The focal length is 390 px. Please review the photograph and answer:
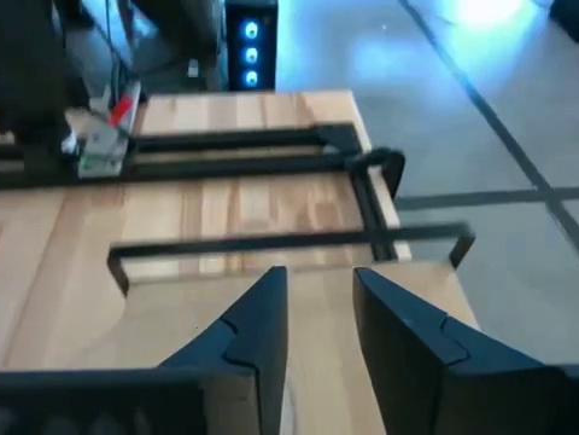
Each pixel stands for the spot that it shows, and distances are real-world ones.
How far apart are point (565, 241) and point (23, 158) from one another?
1673 millimetres

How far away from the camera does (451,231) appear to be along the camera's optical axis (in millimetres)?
220

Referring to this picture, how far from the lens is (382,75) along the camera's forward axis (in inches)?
85.90

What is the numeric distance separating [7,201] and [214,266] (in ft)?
0.88

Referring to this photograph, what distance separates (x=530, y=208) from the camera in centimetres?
154.9

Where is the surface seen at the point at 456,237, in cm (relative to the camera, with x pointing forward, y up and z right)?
(22.0, -1.1, 9.5)

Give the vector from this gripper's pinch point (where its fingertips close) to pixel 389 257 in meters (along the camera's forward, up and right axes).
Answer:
(0.289, -0.023, 0.090)

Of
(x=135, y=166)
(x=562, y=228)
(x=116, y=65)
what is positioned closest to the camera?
(x=135, y=166)

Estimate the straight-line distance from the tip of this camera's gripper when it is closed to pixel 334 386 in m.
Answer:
0.11

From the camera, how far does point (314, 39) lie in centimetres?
244.2

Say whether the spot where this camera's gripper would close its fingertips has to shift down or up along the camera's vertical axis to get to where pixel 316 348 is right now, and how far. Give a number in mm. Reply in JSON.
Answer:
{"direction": "down", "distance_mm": 51}

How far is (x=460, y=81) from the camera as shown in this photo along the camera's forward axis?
2.16 m

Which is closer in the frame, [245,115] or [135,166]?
[135,166]

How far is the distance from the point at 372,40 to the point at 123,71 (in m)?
2.21

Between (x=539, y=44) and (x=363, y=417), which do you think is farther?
(x=539, y=44)

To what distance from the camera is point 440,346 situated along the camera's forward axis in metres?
0.07

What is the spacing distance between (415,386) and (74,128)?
0.54m

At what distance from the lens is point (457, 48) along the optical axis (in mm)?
2409

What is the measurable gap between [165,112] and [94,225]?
21.5 centimetres

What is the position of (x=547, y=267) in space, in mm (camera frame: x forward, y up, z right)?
(1365, -177, 910)

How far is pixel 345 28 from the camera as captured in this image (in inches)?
100.75

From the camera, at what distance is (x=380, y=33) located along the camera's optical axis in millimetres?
2522

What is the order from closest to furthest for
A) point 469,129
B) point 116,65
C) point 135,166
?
point 135,166 → point 116,65 → point 469,129

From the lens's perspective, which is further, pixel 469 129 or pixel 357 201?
pixel 469 129

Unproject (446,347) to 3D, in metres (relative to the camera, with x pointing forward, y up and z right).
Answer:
(0.065, -0.022, 0.026)

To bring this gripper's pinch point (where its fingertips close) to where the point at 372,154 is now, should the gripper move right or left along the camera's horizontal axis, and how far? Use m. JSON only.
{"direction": "right", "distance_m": 0.089}

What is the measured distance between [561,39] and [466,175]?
5.565 ft
